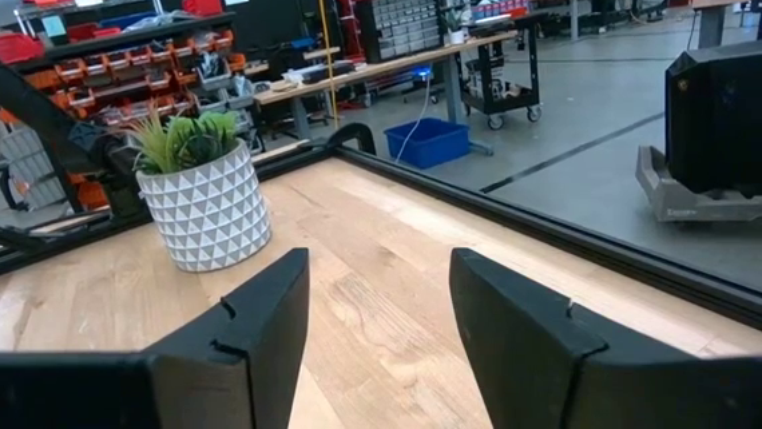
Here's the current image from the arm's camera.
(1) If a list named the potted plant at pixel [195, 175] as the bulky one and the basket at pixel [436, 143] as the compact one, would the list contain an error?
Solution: yes
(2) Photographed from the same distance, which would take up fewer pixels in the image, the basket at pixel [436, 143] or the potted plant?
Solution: the potted plant
